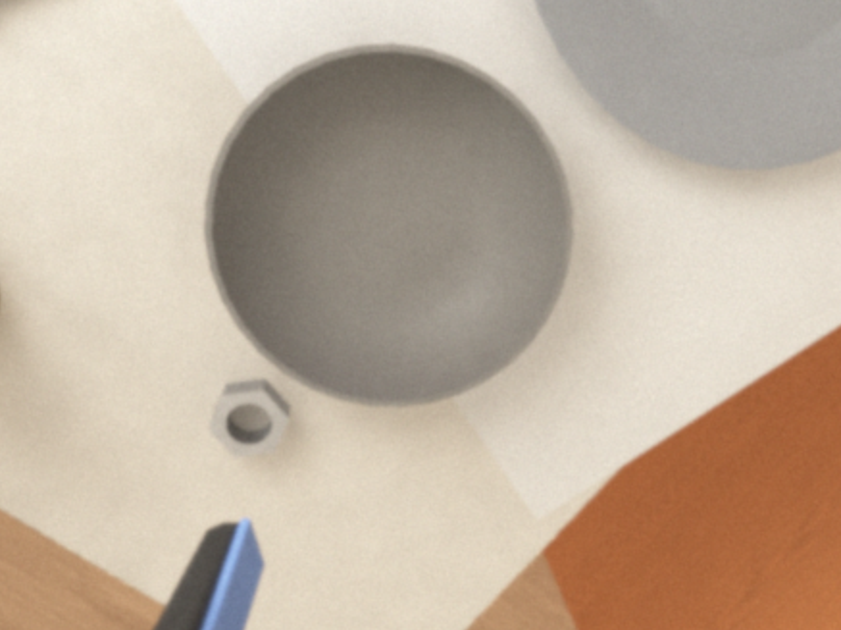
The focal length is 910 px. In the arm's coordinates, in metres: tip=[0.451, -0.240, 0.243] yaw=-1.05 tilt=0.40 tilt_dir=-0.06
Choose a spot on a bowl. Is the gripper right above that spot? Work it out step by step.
Bowl: pixel (387, 226)
Spot straight below the gripper: (394, 193)
Offset right in the picture ≈ -0.004 m
Offset up in the picture ≈ -0.015 m
Picture right, in the arm's axes = (cos(yaw), sin(yaw)) = (cos(-1.05), sin(-1.05)) = (0.498, -0.867)
Picture up, in the arm's axes = (-sin(yaw), cos(yaw)) = (0.867, 0.498)
Move = offset right × picture right + offset up × picture up = -0.004 × (0.498, -0.867) + (-0.015) × (0.867, 0.498) = (-0.015, -0.004) m
Goal = tip + move = (0.451, -0.240) + (-0.015, -0.004) = (0.436, -0.244) m
Distance to move = √((-0.015)² + (-0.004)²) = 0.016 m
Lined up (within 0.02 m)? 0.016 < 0.02, so yes
